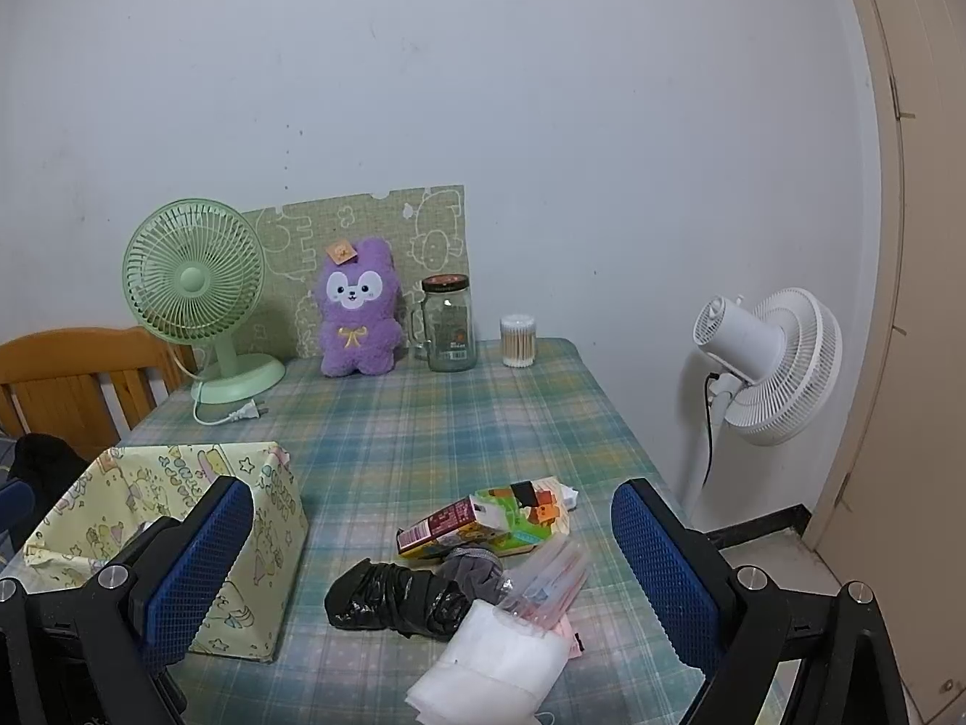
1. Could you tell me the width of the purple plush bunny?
Roughly 12.2 cm
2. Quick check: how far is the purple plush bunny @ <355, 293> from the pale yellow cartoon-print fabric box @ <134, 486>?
Roughly 44.1 cm
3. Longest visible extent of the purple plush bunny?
Roughly 18.7 cm
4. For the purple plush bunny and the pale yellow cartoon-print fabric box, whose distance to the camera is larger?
The purple plush bunny
